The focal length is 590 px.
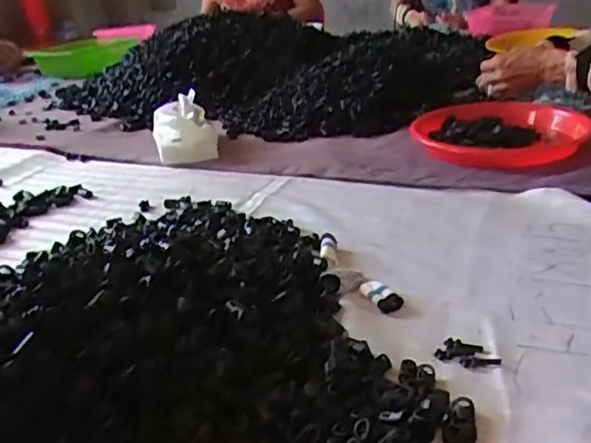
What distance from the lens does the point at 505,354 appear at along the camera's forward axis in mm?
438

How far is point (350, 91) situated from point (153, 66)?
1.557ft

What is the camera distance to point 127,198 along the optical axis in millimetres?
795

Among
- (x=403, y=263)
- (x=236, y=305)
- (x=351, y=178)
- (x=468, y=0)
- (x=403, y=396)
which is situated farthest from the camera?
(x=468, y=0)

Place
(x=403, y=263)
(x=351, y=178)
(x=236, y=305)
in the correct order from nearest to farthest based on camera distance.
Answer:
(x=236, y=305)
(x=403, y=263)
(x=351, y=178)

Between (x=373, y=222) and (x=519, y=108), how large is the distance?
0.265m

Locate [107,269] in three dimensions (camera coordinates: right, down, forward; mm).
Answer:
(-139, 36, 439)

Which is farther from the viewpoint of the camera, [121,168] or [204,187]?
[121,168]

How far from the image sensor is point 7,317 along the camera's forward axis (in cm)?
38.5

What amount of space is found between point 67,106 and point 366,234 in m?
0.834

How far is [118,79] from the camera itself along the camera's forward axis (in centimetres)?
120.6

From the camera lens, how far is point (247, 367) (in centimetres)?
40.5

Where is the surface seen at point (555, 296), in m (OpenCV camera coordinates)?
(0.214, 0.062, 0.490)

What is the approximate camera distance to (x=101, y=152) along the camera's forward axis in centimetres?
96.8

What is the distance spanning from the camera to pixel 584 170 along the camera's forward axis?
64.2 centimetres

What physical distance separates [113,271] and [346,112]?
54.4 cm

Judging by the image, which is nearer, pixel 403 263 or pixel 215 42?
pixel 403 263

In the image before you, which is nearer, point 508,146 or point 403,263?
point 403,263

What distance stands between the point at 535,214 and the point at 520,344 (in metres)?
0.193

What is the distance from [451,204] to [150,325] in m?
0.371

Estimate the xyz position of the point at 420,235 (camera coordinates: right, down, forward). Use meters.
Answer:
(0.128, 0.014, 0.606)

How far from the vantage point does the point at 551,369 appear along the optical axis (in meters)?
0.419

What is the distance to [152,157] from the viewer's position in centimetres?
90.6
